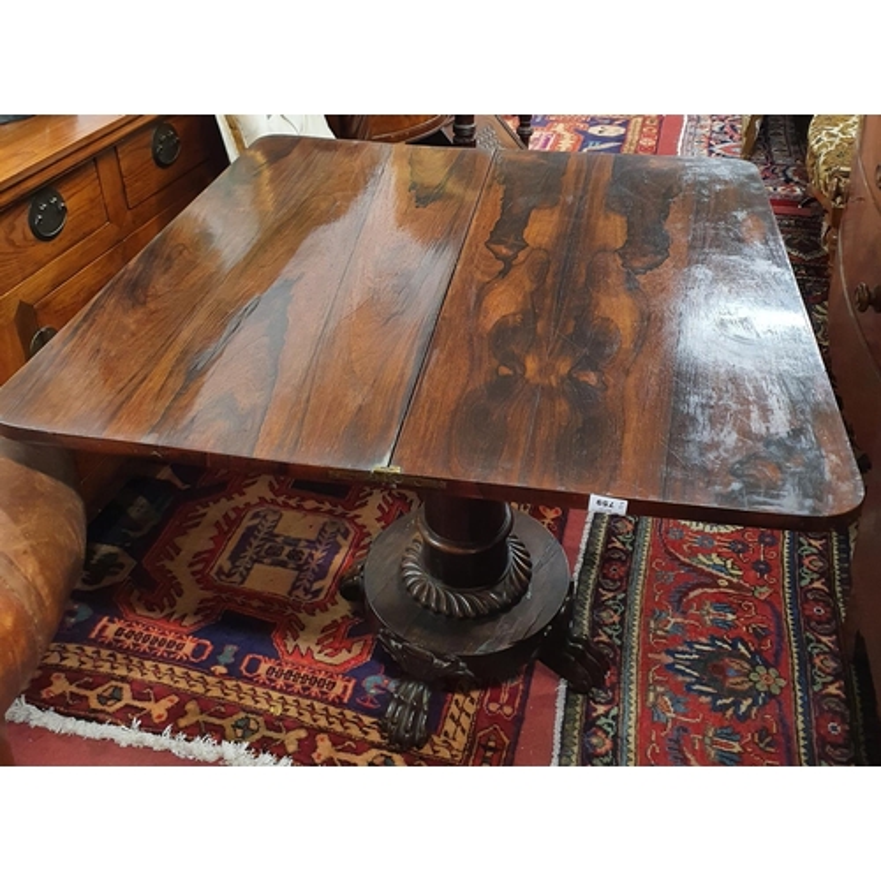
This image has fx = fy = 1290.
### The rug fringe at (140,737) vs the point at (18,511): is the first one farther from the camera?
Yes

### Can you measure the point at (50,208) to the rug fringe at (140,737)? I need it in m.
1.01 metres

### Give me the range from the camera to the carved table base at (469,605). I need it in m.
2.41 metres

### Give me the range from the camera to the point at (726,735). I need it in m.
2.38 metres

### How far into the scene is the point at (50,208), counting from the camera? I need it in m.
2.46 metres

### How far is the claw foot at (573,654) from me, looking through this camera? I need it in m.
2.44 metres

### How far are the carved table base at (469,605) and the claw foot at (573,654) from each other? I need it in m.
0.22 metres

